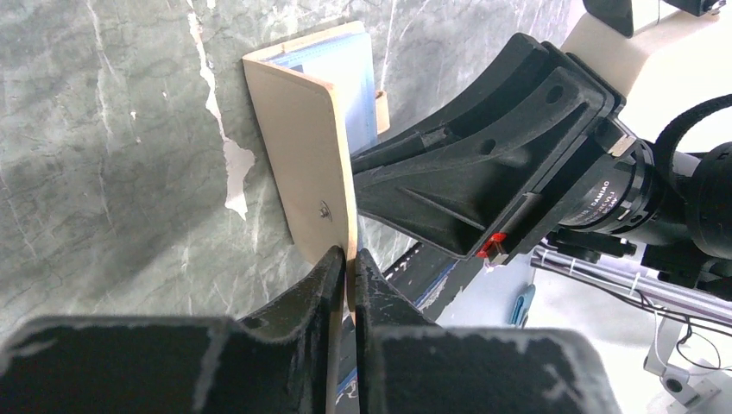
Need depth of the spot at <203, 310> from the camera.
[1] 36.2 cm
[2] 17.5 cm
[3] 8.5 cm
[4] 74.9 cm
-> [2]
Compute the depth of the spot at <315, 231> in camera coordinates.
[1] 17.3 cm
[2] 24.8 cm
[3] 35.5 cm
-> [1]
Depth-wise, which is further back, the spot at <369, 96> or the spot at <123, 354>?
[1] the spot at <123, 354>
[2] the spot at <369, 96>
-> [2]
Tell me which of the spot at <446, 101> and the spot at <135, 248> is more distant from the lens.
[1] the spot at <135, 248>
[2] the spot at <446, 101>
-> [2]
